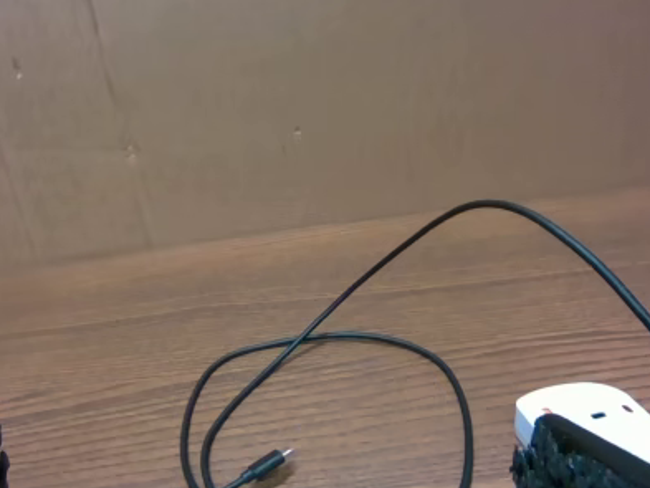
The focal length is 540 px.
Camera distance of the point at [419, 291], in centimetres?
Looks like 48.9 cm.
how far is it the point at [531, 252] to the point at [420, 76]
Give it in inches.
Close to 8.3 in.
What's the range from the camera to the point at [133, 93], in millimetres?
Depth: 566 mm.
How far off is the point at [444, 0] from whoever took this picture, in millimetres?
I'd estimate 548 mm.
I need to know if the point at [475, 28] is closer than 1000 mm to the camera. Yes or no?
Yes
